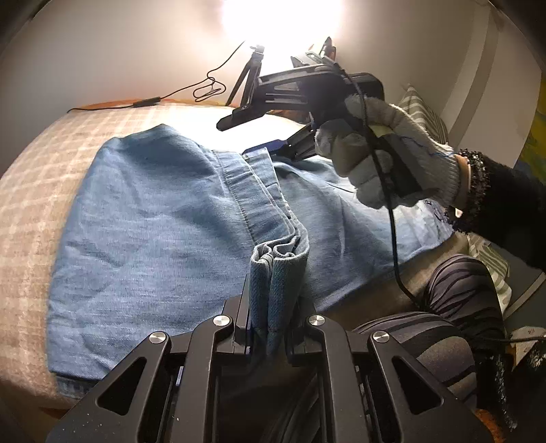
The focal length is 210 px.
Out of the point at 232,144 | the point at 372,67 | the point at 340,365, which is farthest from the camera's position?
the point at 372,67

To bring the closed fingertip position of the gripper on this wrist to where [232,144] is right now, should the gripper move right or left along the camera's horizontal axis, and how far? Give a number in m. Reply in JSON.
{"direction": "left", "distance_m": 0.060}

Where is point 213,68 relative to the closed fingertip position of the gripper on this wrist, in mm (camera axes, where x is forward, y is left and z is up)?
(272, 143, 429)

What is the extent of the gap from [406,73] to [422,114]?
8.08 inches

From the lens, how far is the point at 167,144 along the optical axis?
14.6 cm

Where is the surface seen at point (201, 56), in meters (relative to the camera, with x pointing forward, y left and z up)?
(0.369, 0.171, 0.417)

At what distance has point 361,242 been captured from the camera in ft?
0.583

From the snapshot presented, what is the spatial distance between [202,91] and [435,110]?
1290 millimetres

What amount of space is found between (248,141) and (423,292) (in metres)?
0.340

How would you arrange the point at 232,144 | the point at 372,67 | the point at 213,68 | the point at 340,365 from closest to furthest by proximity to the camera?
the point at 340,365 → the point at 232,144 → the point at 213,68 → the point at 372,67

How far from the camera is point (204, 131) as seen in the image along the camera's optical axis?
0.317 metres

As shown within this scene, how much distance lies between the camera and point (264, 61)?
1.361 ft

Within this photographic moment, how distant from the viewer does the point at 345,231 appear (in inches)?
6.95

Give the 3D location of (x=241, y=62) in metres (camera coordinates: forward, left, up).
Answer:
(0.413, 0.077, 0.417)

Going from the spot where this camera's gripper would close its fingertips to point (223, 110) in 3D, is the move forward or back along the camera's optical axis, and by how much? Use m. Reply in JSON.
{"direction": "forward", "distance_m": 0.308}

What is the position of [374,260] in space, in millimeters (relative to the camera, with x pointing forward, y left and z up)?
(173, -92, -29)

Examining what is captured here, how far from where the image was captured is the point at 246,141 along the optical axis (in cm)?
33.6

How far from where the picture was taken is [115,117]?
27.2 centimetres

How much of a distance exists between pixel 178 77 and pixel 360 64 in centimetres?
60.2

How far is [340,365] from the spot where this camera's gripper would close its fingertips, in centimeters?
8.2

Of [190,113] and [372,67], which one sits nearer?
[190,113]

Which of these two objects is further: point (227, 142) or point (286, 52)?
point (286, 52)

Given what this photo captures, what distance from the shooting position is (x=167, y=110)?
13.77 inches

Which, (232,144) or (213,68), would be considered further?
(213,68)

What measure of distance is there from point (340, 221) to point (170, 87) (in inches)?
20.66

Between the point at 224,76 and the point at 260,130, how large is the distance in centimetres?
20.7

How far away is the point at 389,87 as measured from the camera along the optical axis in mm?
643
